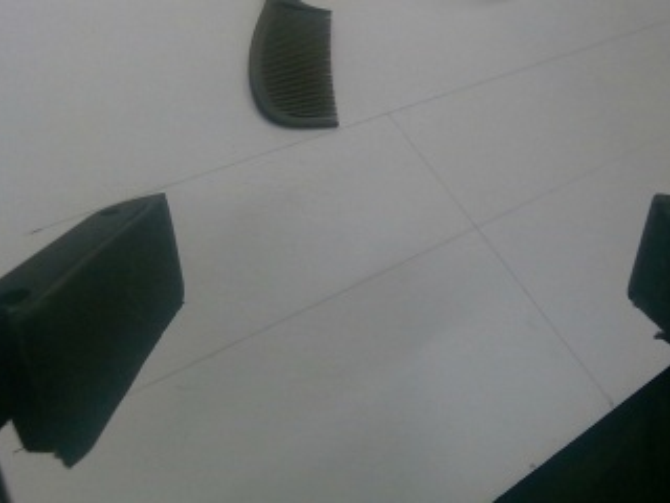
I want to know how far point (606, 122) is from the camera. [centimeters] 28.7 cm
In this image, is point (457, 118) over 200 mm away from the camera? yes
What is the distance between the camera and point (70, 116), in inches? 10.3 in
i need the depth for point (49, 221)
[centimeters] 22.7 cm
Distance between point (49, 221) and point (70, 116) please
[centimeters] 6.9 cm
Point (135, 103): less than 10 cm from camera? no
